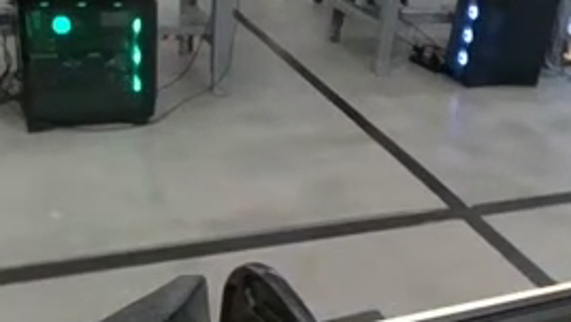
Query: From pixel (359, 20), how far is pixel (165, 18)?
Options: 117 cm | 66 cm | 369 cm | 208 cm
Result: 117 cm
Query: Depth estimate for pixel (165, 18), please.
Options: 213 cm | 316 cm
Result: 316 cm
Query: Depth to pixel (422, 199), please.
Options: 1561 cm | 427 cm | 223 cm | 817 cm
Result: 223 cm
